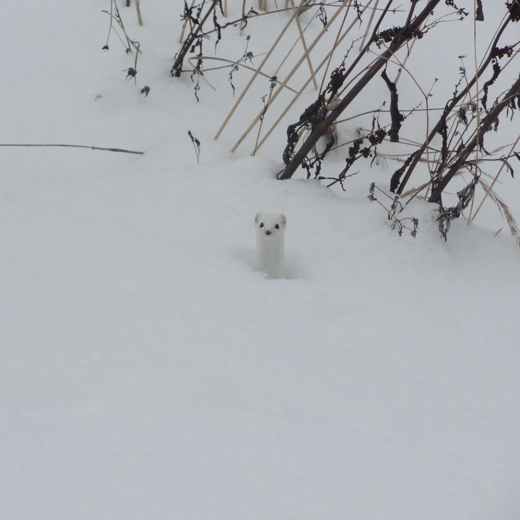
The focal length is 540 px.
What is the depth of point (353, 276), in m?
0.643
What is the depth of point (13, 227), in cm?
63.4
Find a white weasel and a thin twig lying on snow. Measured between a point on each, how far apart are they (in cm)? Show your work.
White weasel: pixel (270, 243), depth ≈ 68.1 cm
Thin twig lying on snow: pixel (71, 146), depth ≈ 72.4 cm
Difference in the image plane ≈ 29.5 cm
Depth difference = 72.4 − 68.1 = 4.3 cm
Total distance = √(difference in the image plane² + depth difference²) = √(29.5² + 4.3²) = 29.8 cm
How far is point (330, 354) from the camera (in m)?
0.538
